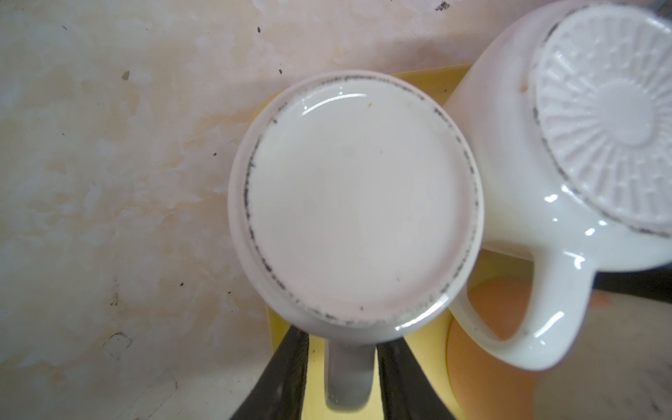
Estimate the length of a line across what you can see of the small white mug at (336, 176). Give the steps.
Actual size ≈ 7.8 cm
Opposite edges: (282, 92), (429, 321)
Apparent size = √((429 - 282)² + (321 - 92)²) = 272 px
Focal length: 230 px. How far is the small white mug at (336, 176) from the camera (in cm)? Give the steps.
Distance from the camera = focal length · actual size / apparent size = 230 · 7.8 / 272 = 6.6 cm
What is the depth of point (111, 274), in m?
0.137
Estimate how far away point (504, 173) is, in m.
0.075
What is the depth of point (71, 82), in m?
0.152
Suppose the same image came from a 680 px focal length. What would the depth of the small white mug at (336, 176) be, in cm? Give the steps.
Distance from the camera = focal length · actual size / apparent size = 680 · 7.8 / 272 = 19.5 cm
